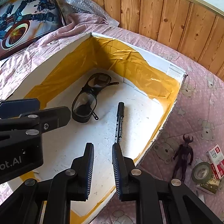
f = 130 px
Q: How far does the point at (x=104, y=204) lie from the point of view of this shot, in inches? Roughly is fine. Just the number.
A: 4
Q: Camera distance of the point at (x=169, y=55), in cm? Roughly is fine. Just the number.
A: 40
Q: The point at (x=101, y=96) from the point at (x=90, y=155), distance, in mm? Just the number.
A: 226
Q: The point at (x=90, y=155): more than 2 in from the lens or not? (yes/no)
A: Yes.
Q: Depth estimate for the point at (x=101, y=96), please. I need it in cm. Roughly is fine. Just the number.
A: 31
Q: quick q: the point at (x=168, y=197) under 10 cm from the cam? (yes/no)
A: Yes.
